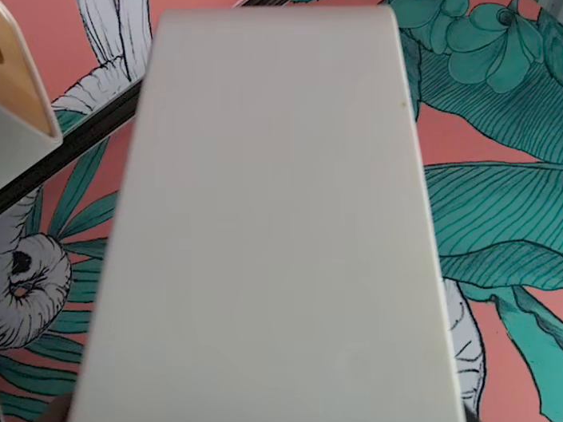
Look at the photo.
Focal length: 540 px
Operator: Would you say the spot at pixel column 474, row 151 sits under 200 centimeters away from the camera? Reply YES or NO.
Robot: YES
Operator: distance camera the spot at pixel column 43, row 292
Give it in centimeters. Answer in a sentence.
Robot: The spot at pixel column 43, row 292 sits about 86.3 centimeters away.
Operator: What is the distance between the camera and the spot at pixel column 166, row 281 in centimeters? Answer in a sentence.
Robot: The depth is 9.2 centimeters.
Operator: What depth would a depth sensor at the camera report for the spot at pixel column 263, row 201 in centimeters? Tell me briefly.
Robot: Close to 9.8 centimeters.
Operator: Tell me how far into the scene the spot at pixel column 240, row 43 sits, measured from the camera. Give it in centimeters. Tell me briefly.
Robot: Looks like 11.4 centimeters.
Operator: need distance the spot at pixel column 263, row 201 to the spot at pixel column 43, row 292
Give it in centimeters. Tell me briefly.
Robot: About 86.0 centimeters apart.
Operator: what is distance between the spot at pixel column 474, row 151 and the spot at pixel column 166, row 281
Give it in centimeters. Tell me briefly.
Robot: 71.4 centimeters
